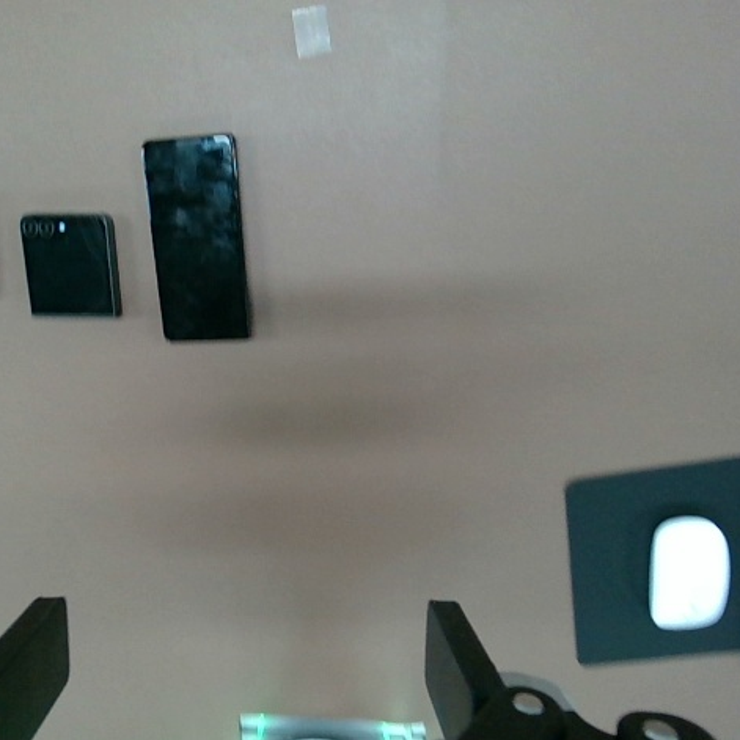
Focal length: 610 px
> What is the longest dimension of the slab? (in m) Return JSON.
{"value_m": 0.154}
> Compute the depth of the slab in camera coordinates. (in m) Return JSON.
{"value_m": 0.473}
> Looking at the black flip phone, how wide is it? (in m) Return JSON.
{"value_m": 0.075}
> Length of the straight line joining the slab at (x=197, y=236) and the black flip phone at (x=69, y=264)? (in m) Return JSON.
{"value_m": 0.106}
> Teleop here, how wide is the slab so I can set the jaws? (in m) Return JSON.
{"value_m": 0.071}
